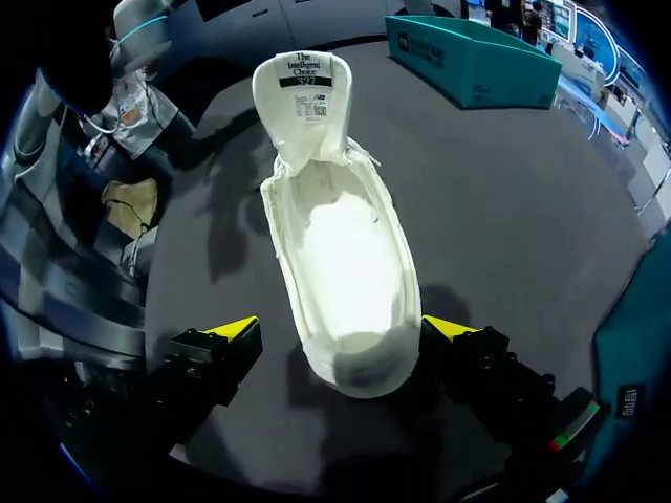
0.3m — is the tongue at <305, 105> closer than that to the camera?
yes
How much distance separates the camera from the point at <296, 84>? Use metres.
0.117m
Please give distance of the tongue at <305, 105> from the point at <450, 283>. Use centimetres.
19.3cm
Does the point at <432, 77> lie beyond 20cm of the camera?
yes
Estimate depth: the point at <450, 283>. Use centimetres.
18.9cm
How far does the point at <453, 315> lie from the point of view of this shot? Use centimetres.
17.6cm
